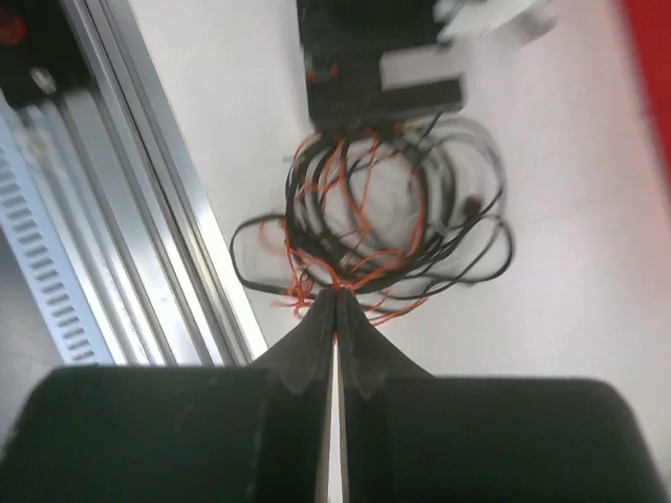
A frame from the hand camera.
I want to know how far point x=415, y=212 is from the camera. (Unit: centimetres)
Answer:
Around 37.8 cm.
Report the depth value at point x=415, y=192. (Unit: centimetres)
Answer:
37.6 cm, roughly.
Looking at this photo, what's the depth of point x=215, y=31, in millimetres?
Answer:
I'd say 341 mm.
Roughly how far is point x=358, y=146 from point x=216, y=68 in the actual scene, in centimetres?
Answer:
I'd say 13.7 cm.
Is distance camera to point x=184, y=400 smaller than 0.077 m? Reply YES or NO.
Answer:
YES
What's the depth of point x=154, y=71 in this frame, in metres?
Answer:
Estimated at 0.341 m.
